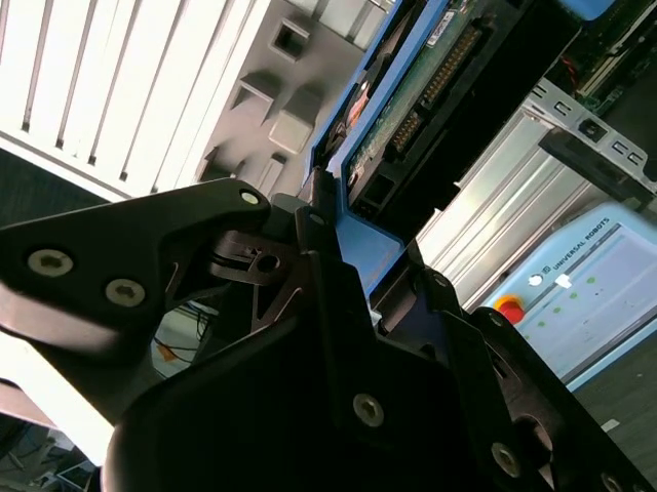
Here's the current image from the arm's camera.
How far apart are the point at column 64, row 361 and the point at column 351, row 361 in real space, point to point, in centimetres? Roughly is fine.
5 cm

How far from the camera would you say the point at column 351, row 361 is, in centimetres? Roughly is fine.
8 cm

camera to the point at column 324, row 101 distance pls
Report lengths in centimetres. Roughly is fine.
43 cm

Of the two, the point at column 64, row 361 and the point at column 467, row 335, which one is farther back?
the point at column 467, row 335

